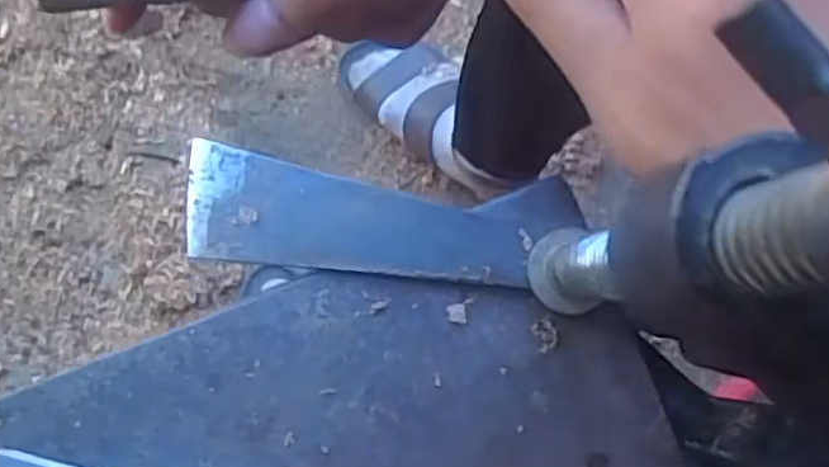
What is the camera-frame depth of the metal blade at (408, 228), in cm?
18.6
